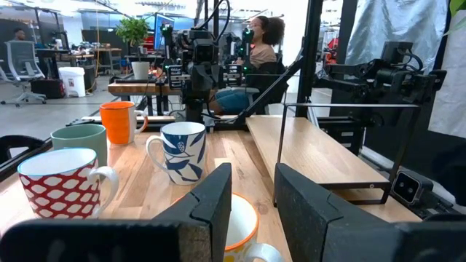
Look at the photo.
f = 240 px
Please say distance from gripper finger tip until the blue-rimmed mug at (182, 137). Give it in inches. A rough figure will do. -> roughly 13 inches
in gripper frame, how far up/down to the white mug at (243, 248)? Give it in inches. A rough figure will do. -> 4 inches down
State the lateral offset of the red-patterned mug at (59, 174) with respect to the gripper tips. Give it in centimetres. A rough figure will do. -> 22 centimetres left
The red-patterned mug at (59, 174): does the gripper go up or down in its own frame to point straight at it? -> down
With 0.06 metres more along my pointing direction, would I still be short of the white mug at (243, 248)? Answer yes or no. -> no
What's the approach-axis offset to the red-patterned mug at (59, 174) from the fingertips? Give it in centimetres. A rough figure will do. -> roughly 14 centimetres
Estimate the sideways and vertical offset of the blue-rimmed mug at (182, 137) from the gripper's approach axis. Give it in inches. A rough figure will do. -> 4 inches left and 4 inches down
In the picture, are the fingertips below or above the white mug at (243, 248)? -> above
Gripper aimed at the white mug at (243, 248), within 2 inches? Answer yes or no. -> no
